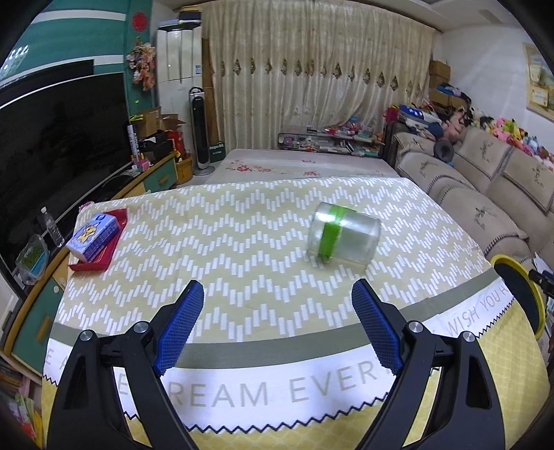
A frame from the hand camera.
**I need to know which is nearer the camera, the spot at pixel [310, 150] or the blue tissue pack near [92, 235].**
the blue tissue pack near [92, 235]

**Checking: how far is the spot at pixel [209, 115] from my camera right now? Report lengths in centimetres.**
220.7 centimetres

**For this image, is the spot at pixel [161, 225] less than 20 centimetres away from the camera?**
no

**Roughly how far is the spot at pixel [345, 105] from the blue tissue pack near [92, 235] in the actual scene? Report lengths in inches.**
112.1 inches

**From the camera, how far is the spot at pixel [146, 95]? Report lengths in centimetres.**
165.2 centimetres

